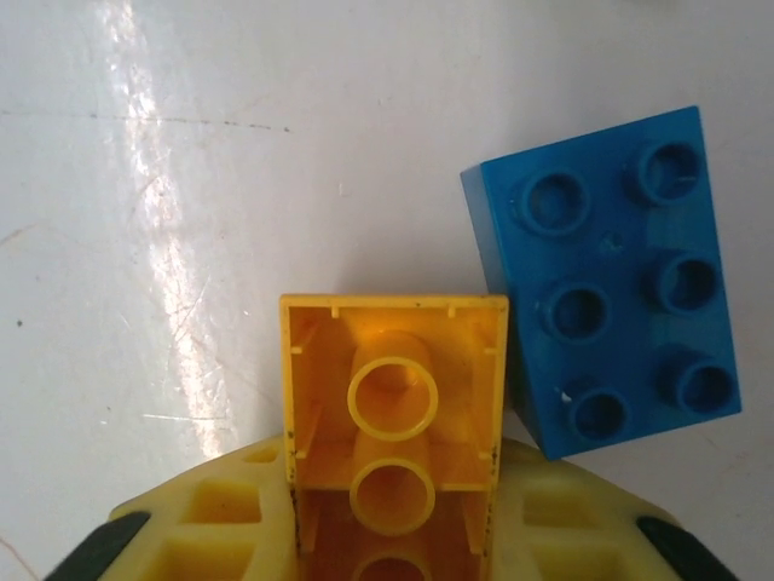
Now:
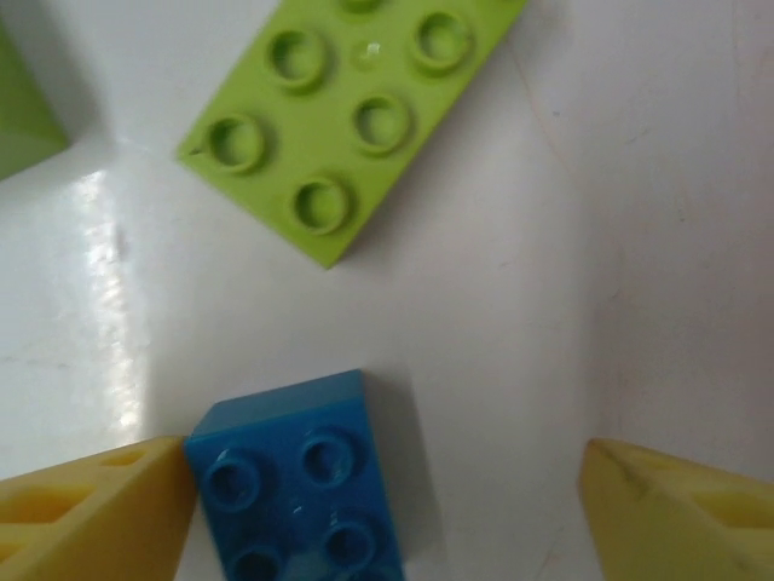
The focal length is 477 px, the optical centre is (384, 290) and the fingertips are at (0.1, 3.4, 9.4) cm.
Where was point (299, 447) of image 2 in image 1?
[642, 151]
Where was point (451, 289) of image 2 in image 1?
out of view
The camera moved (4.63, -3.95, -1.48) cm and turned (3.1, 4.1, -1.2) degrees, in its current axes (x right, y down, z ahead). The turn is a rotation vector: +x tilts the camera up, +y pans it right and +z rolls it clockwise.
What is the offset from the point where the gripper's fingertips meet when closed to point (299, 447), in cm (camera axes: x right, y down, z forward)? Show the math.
Same point in image 1: (642, 151)
Lens distortion: small
With the camera's turn undone = (642, 151) rotated by (-3.1, -4.1, 1.2) degrees = (599, 188)
Parallax in x = 599 - 299 = 300 px
Pixels from centre = 599 - 384 = 215 px
Depth = (focal length * move right - pixels from centre * move ahead) / parallax = (477 * 4.63 - 215 * (-1.48)) / 300 = (2208.51 - (-318.2)) / 300 = 2526.71 / 300 = 8.4 cm
Right of the camera = (x - centre x) * depth / focal length = (299 - 384) * 8.4 / 477 = -1.5 cm
Down from the camera = (y - centre y) * depth / focal length = (447 - 290) * 8.4 / 477 = 2.8 cm
From the fingertips = (right, down, depth) - fingertips = (-1.5, 2.8, 8.4) - (0.1, 3.4, 9.4) = (-1.6, -0.6, -1.0) cm
Between the fingers? yes
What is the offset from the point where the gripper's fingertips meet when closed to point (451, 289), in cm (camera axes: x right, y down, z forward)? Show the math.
Same point in image 1: out of view, so can't triangulate
Depth ~ 10.0 cm
Right of the camera = (x - centre x) * depth / focal length = (451 - 384) * 10.0 / 477 = 1.4 cm
Down from the camera = (y - centre y) * depth / focal length = (289 - 290) * 10.0 / 477 = 0.0 cm
From the fingertips = (right, down, depth) - fingertips = (1.4, 0.0, 10.0) - (0.1, 3.4, 9.4) = (1.3, -3.4, 0.6) cm
Between the fingers? no
